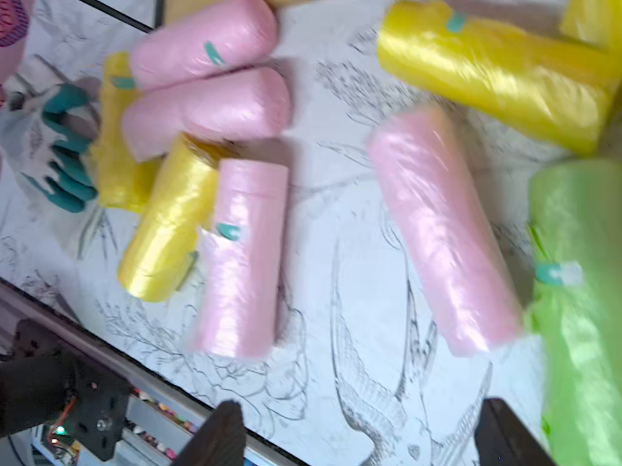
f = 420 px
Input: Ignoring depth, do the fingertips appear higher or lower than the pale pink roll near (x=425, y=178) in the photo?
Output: In the photo, the fingertips appear lower than the pale pink roll near (x=425, y=178).
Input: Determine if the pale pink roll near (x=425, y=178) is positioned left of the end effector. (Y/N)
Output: N
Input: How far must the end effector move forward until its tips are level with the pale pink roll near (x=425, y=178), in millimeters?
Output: 155 mm forward.
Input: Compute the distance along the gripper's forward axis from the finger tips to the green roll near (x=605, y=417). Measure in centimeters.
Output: 6.5 cm more.
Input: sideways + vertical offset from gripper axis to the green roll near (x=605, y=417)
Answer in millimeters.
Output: The gripper should go 112 mm right and 85 mm down.
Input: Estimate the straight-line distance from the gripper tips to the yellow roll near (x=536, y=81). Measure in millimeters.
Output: That's about 181 mm.
